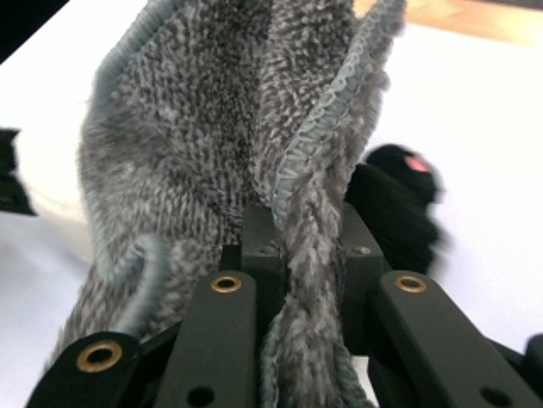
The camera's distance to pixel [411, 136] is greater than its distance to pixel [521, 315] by 68 mm.
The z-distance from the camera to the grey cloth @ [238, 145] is 117 mm.
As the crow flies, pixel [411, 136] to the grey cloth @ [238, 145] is 201 mm.
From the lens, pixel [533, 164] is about 249 mm away.
